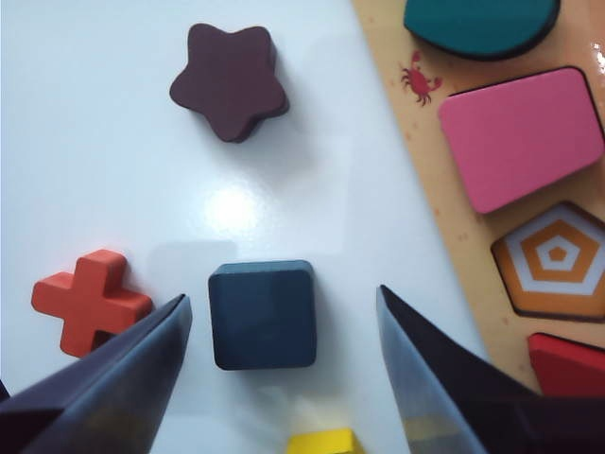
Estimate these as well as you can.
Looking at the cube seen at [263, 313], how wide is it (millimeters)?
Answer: around 33 millimeters
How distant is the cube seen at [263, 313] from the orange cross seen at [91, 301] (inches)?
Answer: around 2.1 inches
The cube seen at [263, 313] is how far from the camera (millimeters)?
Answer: around 134 millimeters
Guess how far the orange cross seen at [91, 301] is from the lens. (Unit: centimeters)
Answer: around 13.6 centimeters
